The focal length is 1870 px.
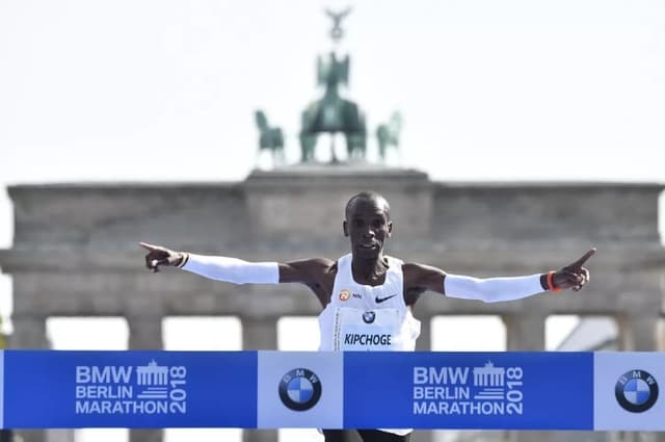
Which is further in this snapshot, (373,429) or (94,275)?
(94,275)

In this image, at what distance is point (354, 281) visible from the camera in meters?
10.4

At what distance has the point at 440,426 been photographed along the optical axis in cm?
1015

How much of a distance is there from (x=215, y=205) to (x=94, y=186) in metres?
3.68

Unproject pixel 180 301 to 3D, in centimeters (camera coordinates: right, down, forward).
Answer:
(-460, 242, 5666)

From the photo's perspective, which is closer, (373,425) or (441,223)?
(373,425)

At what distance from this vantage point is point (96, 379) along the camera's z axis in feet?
33.0

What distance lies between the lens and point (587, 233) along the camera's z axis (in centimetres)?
5597

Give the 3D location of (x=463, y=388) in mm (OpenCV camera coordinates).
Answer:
(712, 906, 10148)

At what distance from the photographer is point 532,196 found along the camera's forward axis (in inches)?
2200

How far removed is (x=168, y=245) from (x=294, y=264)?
45.1 meters

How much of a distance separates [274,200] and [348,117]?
340cm

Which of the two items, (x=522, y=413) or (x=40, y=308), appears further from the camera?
(x=40, y=308)

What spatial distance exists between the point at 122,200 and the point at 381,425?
46.4 meters

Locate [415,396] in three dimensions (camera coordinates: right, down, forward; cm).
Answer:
(45, 95, 1009)

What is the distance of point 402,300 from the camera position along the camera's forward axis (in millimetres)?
10414

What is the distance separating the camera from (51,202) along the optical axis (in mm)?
55688

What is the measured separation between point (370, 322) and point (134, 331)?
46.3 meters

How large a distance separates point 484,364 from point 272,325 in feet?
152

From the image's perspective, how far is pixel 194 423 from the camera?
395 inches

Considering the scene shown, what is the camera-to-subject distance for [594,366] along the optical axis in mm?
10289
